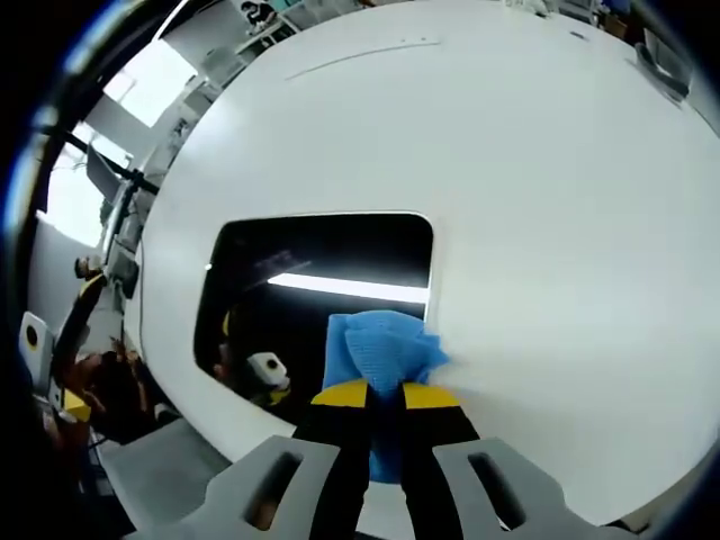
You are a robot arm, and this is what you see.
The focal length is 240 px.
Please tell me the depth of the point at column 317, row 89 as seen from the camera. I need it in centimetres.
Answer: 26.0 cm
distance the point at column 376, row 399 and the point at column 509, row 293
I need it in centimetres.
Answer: 9.5 cm
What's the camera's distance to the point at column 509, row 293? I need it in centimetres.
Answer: 12.4 cm
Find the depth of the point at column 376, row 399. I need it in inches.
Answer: 3.8 in
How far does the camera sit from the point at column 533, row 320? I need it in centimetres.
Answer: 11.5 cm
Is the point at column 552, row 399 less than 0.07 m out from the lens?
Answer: Nope
